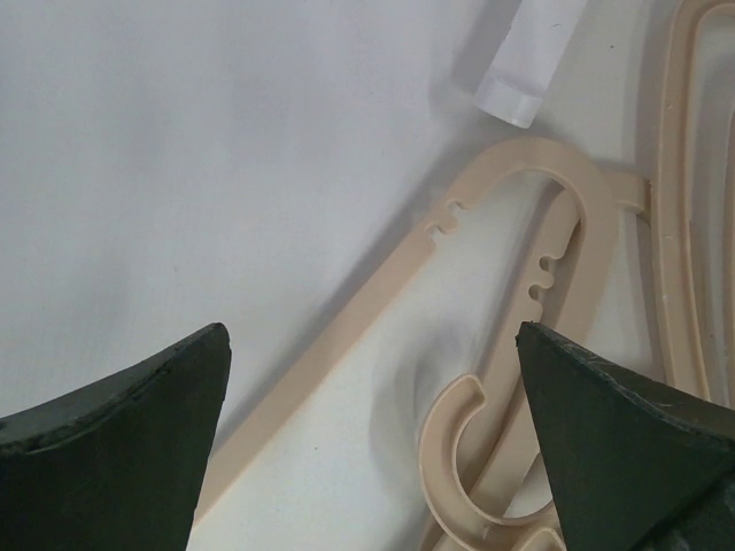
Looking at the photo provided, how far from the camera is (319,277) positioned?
23.4 cm

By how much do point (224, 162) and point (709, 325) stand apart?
0.798 feet

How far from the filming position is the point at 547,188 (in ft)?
0.783

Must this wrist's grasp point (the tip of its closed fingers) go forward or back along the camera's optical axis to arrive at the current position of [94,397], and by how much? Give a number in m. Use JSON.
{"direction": "back", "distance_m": 0.059}

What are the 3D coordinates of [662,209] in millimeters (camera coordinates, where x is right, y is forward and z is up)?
(141, 231, 32)

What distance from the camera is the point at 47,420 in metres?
0.079

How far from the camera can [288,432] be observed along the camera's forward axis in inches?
8.73

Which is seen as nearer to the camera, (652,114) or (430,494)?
(430,494)

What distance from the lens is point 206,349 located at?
0.424ft

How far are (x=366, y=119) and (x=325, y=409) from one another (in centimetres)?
14.2

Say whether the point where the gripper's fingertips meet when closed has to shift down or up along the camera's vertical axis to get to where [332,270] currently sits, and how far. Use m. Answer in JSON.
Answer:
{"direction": "up", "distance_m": 0.021}

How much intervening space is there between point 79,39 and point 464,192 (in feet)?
0.700

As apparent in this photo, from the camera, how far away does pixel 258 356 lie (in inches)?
8.97

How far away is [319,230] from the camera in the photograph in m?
0.238

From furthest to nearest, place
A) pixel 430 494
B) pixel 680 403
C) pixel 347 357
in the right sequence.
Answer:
pixel 347 357 > pixel 430 494 > pixel 680 403

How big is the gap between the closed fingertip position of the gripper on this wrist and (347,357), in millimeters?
81

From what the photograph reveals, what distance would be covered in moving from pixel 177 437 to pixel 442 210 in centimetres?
15.7

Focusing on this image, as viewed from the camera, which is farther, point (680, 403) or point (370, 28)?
point (370, 28)

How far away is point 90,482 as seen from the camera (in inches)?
3.09

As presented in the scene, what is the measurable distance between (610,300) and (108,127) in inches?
10.22

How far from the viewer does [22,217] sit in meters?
0.241

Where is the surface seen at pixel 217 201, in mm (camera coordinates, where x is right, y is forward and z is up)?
(-73, 241, 36)

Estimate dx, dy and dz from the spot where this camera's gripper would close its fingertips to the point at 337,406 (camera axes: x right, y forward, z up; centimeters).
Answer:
(-1.6, 7.4, -4.1)

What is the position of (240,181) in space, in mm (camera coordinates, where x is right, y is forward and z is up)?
(-62, 242, 46)

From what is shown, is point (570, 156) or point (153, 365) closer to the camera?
point (153, 365)

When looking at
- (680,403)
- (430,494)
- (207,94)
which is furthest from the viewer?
(207,94)

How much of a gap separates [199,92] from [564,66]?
0.187 meters
